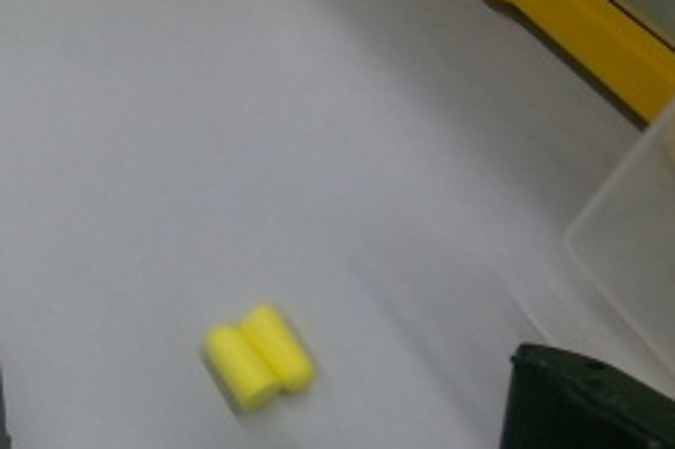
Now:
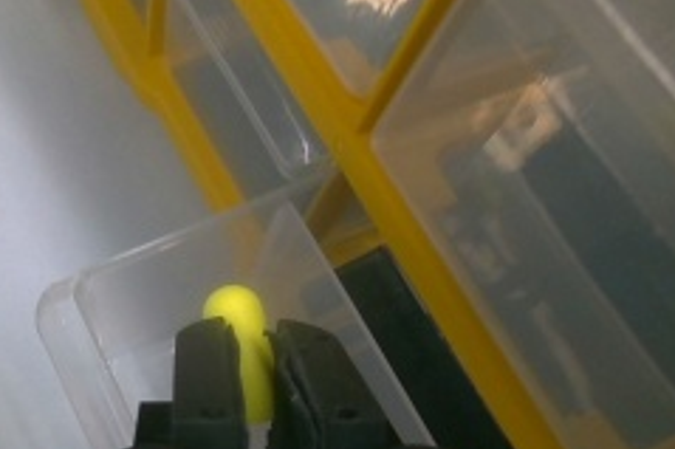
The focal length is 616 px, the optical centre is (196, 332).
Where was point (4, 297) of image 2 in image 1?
[365, 199]
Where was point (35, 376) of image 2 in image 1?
[428, 289]
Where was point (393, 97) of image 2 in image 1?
out of view
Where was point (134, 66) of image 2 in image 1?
out of view
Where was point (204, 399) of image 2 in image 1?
on the gripper
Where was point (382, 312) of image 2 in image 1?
out of view
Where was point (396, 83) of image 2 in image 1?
out of view
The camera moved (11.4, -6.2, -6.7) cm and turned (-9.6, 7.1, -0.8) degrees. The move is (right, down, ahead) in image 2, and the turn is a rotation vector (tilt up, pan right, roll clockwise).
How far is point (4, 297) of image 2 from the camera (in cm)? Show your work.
Same point in image 1: (365, 199)
Lens distortion: small
With the camera's turn undone = (365, 199) rotated by (9.6, -7.1, 0.8) degrees = (294, 93)
Shift in x = 294 - 4 = 290 px
Pixels from centre = 294 - 196 = 98 px
Depth = (focal length * move right - pixels from centre * move ahead) / shift = (616 * 11.4 - 98 * (-6.7)) / 290 = (7022.4 - (-656.6)) / 290 = 7679 / 290 = 26.5 cm
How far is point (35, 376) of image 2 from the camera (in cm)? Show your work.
Same point in image 1: (428, 289)
Lens distortion: small
With the camera's turn undone = (428, 289) rotated by (9.6, -7.1, 0.8) degrees = (350, 189)
Shift in x = 350 - 35 = 315 px
Pixels from centre = 350 - 196 = 154 px
Depth = (focal length * move right - pixels from centre * move ahead) / shift = (616 * 11.4 - 154 * (-6.7)) / 315 = (7022.4 - (-1031.8)) / 315 = 8054.2 / 315 = 25.6 cm
